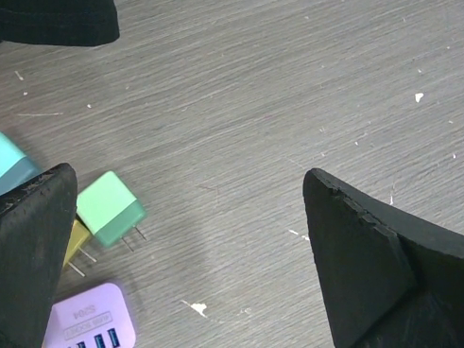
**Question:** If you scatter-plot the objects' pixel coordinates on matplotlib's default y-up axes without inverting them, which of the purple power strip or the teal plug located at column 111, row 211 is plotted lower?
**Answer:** The teal plug

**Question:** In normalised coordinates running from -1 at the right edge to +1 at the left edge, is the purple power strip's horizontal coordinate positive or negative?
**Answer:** Positive

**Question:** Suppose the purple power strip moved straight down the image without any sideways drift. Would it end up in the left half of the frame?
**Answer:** Yes

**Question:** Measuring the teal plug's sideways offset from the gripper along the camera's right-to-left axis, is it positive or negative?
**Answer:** Positive

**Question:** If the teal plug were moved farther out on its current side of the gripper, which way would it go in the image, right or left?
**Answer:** Left

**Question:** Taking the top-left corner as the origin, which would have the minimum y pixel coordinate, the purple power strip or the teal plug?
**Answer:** The teal plug

